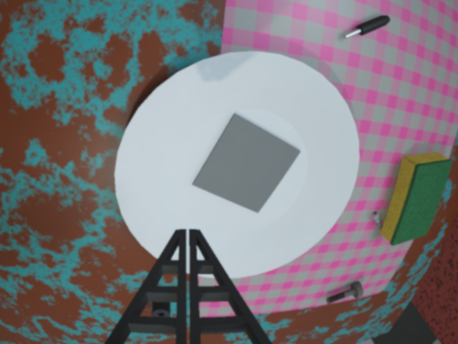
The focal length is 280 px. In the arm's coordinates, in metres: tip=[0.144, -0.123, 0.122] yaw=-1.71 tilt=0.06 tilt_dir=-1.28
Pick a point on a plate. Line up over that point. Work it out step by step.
Plate: at (192, 134)
Going straight down, the gripper lands at: (179, 147)
Gap right in the picture ~ 0.010 m
Gap up in the picture ~ 0.010 m
Picture right, in the arm's axes = (cos(yaw), sin(yaw)) = (cos(-1.71), sin(-1.71)) = (-0.139, -0.990)
Picture up, in the arm's axes = (-sin(yaw), cos(yaw)) = (0.990, -0.139)
Move = gap right * picture right + gap up * picture up = 0.010 * (-0.139, -0.990) + 0.010 * (0.990, -0.139) = (0.009, -0.011) m
Target = tip + move = (0.144, -0.123) + (0.009, -0.011) = (0.153, -0.134) m
Distance to move = sqrt(0.009**2 + (-0.011)**2) = 0.014 m
Lined up before moving (within 0.02 m)? 0.014 < 0.02, so yes
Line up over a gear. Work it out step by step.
Gear: at (161, 309)
Going straight down, the gripper lands at: (179, 147)
Gap right in the picture ~ -0.026 m
Gap up in the picture ~ -0.185 m
Picture right, in the arm's axes = (cos(yaw), sin(yaw)) = (cos(-1.71), sin(-1.71)) = (-0.139, -0.990)
Picture up, in the arm's axes = (-sin(yaw), cos(yaw)) = (0.990, -0.139)
Move = gap right * picture right + gap up * picture up = -0.026 * (-0.139, -0.990) + (-0.185) * (0.990, -0.139) = (-0.180, 0.051) m
Target = tip + move = (0.144, -0.123) + (-0.180, 0.051) = (-0.036, -0.072) m
Distance to move = sqrt((-0.180)**2 + 0.051**2) = 0.187 m
Lined up before moving (within 0.02 m)? 0.187 >= 0.02, so no
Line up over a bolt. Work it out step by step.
Bolt: at (376, 217)
Going straight down, the gripper lands at: (179, 147)
Gap right in the picture ~ 0.219 m
Gap up in the picture ~ -0.086 m
Picture right, in the arm's axes = (cos(yaw), sin(yaw)) = (cos(-1.71), sin(-1.71)) = (-0.139, -0.990)
Picture up, in the arm's axes = (-sin(yaw), cos(yaw)) = (0.990, -0.139)
Move = gap right * picture right + gap up * picture up = 0.219 * (-0.139, -0.990) + (-0.086) * (0.990, -0.139) = (-0.116, -0.205) m
Target = tip + move = (0.144, -0.123) + (-0.116, -0.205) = (0.028, -0.328) m
Distance to move = sqrt((-0.116)**2 + (-0.205)**2) = 0.236 m
Lined up before moving (within 0.02 m)? 0.236 >= 0.02, so no
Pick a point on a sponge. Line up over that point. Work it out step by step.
Sponge: at (416, 196)
Going straight down, the gripper lands at: (179, 147)
Gap right in the picture ~ 0.254 m
Gap up in the picture ~ -0.052 m
Picture right, in the arm's axes = (cos(yaw), sin(yaw)) = (cos(-1.71), sin(-1.71)) = (-0.139, -0.990)
Picture up, in the arm's axes = (-sin(yaw), cos(yaw)) = (0.990, -0.139)
Move = gap right * picture right + gap up * picture up = 0.254 * (-0.139, -0.990) + (-0.052) * (0.990, -0.139) = (-0.087, -0.244) m
Target = tip + move = (0.144, -0.123) + (-0.087, -0.244) = (0.057, -0.367) m
Distance to move = sqrt((-0.087)**2 + (-0.244)**2) = 0.259 m
Lined up before moving (within 0.02 m)? 0.259 >= 0.02, so no
